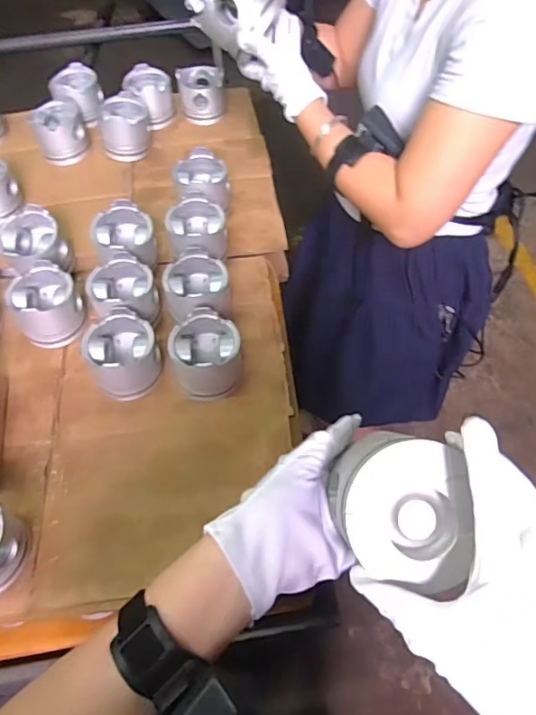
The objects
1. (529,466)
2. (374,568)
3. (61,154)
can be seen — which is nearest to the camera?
(374,568)

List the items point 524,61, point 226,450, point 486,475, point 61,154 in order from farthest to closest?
point 61,154
point 226,450
point 524,61
point 486,475

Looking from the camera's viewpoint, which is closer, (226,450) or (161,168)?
(226,450)

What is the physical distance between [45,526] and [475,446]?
517 mm

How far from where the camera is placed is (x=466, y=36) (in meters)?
0.52

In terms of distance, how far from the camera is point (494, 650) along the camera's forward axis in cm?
27.5

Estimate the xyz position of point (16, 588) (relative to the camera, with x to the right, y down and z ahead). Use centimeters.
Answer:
(-27.7, 25.4, 56.1)

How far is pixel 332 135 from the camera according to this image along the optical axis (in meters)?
0.65

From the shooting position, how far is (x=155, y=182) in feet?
3.12

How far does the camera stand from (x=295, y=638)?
1.21 m

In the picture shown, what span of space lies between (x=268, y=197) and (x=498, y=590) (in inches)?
30.16

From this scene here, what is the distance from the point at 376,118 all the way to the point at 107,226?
0.42 m

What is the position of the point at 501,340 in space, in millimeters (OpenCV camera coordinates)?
(818, -59, 1787)

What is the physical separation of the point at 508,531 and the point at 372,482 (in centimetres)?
8.0

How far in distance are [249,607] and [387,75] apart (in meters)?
0.64

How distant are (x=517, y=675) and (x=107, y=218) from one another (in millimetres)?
745

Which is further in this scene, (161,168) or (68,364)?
(161,168)

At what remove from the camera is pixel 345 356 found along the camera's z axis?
94.8 cm

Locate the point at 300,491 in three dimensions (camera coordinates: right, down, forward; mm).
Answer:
(21, 89, 338)

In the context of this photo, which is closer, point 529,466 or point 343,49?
point 343,49

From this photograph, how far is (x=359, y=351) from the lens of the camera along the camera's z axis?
917mm

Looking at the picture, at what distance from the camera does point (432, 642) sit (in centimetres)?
28.4

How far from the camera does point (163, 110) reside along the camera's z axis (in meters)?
1.01
